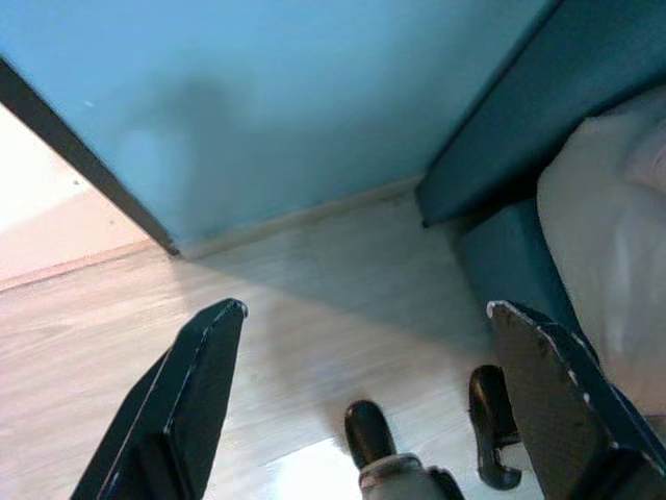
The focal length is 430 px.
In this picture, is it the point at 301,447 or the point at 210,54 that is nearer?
the point at 210,54

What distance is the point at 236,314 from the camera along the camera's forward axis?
0.108 m

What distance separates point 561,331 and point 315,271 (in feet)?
2.284

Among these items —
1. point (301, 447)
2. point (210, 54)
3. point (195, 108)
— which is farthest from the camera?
point (301, 447)

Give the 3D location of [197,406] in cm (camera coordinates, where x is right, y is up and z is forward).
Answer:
(-2.6, -2.9, 7.8)

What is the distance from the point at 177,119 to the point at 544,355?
0.415 meters

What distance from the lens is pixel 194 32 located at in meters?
0.327

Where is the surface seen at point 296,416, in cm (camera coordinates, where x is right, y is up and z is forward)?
(-6.5, -27.4, 69.5)

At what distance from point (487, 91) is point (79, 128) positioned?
0.474m

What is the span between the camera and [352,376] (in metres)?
0.721

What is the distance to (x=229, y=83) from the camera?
1.294ft

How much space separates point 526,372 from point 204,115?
16.07 inches

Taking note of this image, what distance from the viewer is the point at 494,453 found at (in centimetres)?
67.7

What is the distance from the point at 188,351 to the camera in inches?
3.24

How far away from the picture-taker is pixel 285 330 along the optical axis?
73.4cm

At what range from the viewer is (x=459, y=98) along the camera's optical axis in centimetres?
54.8

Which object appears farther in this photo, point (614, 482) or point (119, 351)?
point (119, 351)

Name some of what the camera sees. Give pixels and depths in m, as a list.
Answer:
- wood floor [313,302]: 0.756 m
